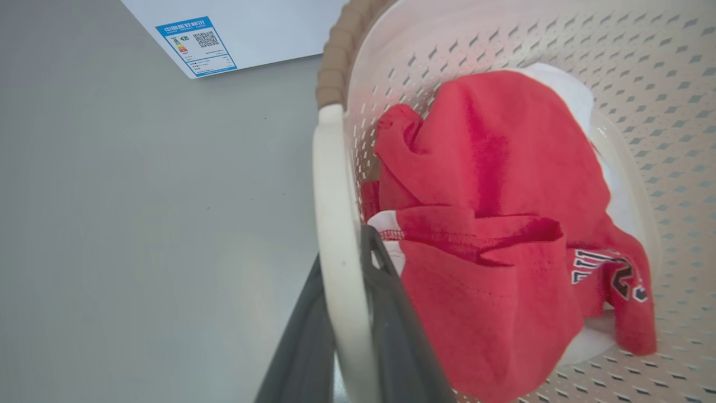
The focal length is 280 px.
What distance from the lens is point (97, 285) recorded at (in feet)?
1.214

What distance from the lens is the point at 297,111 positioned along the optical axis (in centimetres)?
42.2

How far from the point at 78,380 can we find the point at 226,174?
1.134ft

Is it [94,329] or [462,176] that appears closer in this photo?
[462,176]

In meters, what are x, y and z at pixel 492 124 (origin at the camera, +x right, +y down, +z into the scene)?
(0.075, -0.037, 0.148)

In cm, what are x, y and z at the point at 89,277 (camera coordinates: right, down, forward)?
(-38.0, 12.3, 37.1)

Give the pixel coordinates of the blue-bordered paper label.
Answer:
(196, 46)

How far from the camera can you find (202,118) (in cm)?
41.8

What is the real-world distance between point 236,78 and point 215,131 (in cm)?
9.0

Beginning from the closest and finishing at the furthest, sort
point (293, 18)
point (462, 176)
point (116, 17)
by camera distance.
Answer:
point (462, 176), point (293, 18), point (116, 17)

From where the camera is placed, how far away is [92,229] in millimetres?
385

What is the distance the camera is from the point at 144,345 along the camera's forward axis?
0.360 m

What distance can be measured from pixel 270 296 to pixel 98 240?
0.877 ft

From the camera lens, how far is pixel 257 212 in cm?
40.0

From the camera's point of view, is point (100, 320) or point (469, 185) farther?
point (100, 320)

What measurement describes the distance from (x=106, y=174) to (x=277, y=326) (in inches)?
13.63

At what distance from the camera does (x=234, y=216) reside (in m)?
0.398

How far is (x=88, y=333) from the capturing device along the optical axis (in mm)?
356
